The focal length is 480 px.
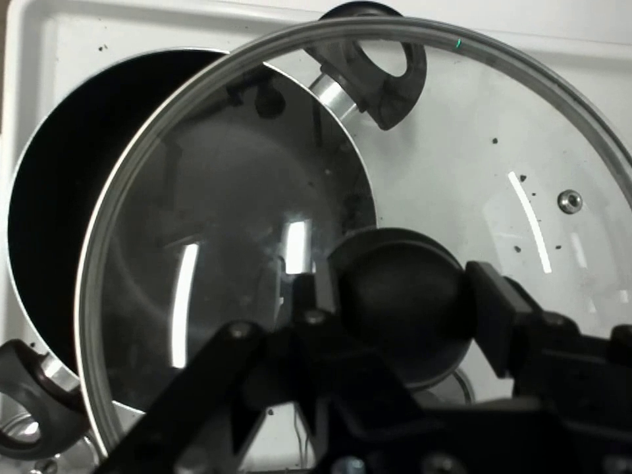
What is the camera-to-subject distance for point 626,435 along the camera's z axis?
0.08 m

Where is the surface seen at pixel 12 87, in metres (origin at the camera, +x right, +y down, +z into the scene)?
(-0.240, -0.118, 0.380)

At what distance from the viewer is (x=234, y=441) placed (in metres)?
0.11

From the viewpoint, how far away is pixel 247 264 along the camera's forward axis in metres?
0.21

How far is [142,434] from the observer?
8.6 centimetres

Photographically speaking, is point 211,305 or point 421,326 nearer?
point 421,326

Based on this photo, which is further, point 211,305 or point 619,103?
point 619,103

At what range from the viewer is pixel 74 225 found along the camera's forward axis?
373mm

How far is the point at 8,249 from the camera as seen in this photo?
307 millimetres

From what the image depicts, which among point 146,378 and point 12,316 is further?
point 12,316

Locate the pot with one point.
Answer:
[60,204]

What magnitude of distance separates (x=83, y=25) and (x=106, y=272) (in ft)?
0.94

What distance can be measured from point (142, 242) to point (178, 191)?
2.8cm

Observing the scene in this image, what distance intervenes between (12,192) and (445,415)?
1.026ft

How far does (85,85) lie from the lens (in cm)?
30.2

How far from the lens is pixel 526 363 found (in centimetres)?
12.0

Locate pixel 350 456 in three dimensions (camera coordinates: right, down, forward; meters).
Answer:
(0.006, 0.038, 0.084)

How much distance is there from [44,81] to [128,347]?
11.85 inches
